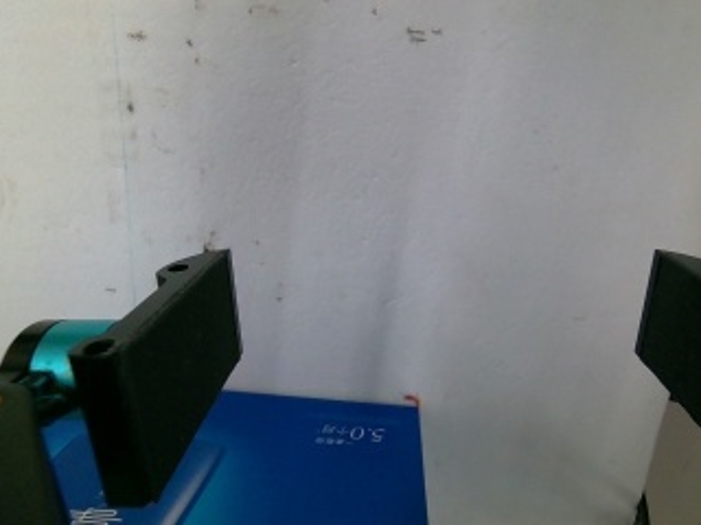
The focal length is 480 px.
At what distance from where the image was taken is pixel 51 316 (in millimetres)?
268

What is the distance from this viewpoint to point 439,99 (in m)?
0.221

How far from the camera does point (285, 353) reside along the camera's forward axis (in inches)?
10.33

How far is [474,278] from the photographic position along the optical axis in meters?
0.242

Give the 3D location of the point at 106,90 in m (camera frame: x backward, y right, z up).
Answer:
(-0.231, -0.113, 0.080)

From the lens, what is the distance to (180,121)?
233 millimetres

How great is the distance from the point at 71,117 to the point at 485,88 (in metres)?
0.195

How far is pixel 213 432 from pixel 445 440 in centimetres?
12.7

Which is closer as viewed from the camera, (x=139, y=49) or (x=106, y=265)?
(x=139, y=49)

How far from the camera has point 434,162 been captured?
0.228 meters

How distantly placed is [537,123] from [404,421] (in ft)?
0.542

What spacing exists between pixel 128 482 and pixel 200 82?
7.71 inches

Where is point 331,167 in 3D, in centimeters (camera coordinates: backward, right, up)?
(-23.3, -0.8, 4.6)

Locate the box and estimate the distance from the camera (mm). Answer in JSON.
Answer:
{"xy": [305, 460], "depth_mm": 218}

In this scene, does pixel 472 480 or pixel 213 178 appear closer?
pixel 213 178

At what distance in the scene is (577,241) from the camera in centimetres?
23.3

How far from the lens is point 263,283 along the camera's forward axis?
0.252 metres

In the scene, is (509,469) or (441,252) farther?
(509,469)
